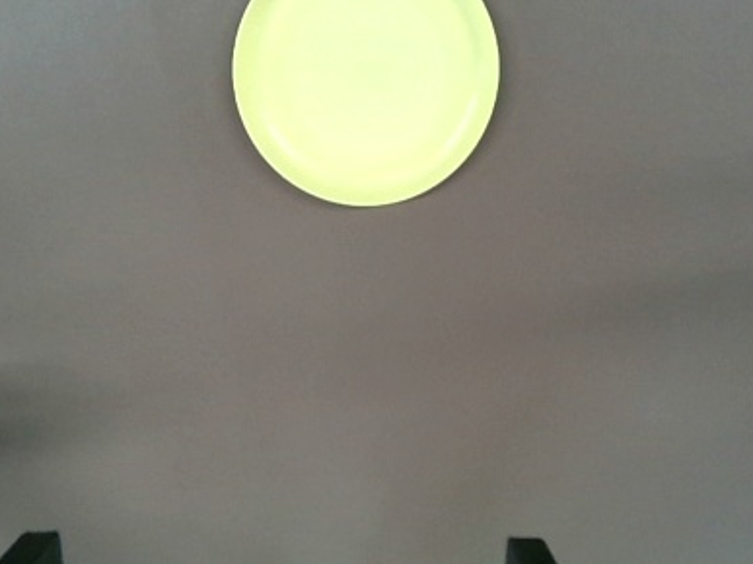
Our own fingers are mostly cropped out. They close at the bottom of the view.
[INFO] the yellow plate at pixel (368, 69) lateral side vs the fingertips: right
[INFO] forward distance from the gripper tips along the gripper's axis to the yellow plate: 39.2 centimetres
